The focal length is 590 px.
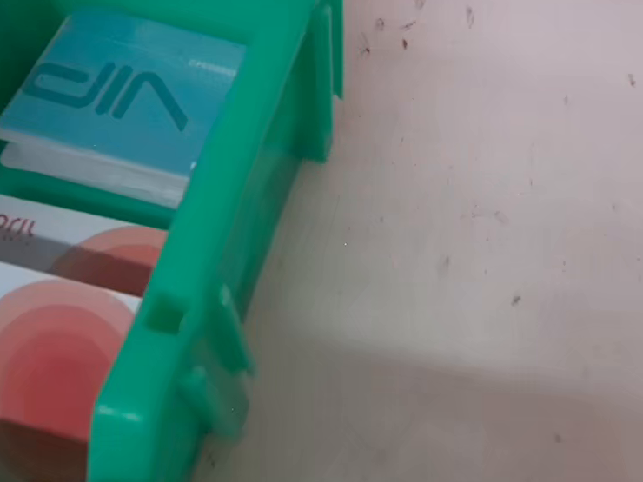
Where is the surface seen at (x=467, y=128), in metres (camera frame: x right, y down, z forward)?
(0.057, -0.041, 0.220)

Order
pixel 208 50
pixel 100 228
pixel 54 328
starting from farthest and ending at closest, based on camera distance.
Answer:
pixel 208 50 → pixel 100 228 → pixel 54 328

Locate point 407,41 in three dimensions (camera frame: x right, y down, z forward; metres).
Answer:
(0.038, -0.081, 0.243)

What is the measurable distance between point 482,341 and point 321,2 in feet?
0.350

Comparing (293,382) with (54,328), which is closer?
(54,328)

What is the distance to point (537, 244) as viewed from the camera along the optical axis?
196mm

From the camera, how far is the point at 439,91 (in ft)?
0.753

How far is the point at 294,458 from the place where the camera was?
17.0 cm

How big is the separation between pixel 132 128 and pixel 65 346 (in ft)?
0.227

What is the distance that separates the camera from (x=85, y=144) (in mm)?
192

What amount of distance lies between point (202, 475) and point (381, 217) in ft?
0.301

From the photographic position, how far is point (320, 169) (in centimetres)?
21.5

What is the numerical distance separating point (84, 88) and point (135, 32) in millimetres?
27

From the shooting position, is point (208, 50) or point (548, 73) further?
point (548, 73)

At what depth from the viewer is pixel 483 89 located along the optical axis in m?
0.229

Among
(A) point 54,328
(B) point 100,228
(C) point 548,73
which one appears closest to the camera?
(A) point 54,328

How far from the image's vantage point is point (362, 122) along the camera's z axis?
224mm

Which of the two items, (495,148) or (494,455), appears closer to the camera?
(494,455)

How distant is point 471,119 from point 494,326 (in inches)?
3.17

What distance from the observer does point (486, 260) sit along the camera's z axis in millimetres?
194

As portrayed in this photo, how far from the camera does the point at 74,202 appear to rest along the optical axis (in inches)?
8.00

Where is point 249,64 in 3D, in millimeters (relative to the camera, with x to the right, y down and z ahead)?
(-16, -38, 134)

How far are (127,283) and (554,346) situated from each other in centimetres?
12.9
